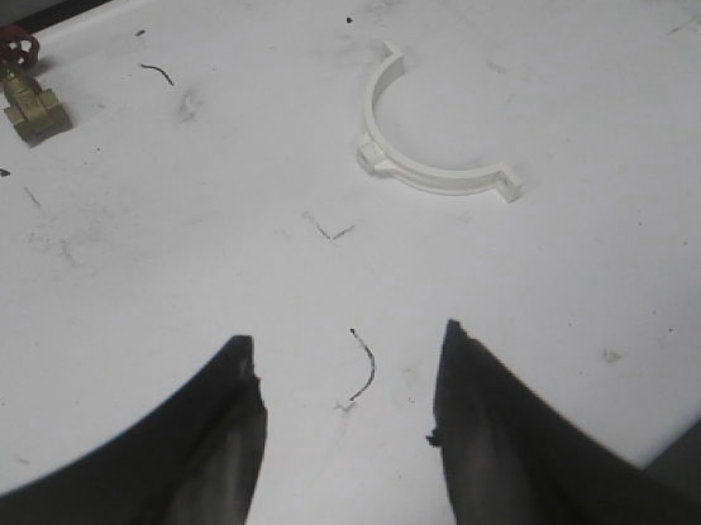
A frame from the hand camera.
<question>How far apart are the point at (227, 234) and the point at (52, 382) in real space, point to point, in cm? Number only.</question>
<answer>12.9</answer>
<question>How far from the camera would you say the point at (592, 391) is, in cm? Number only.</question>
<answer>35.0</answer>
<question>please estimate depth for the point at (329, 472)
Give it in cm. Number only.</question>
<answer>33.2</answer>
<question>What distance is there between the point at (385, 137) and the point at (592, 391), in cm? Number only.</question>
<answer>21.0</answer>
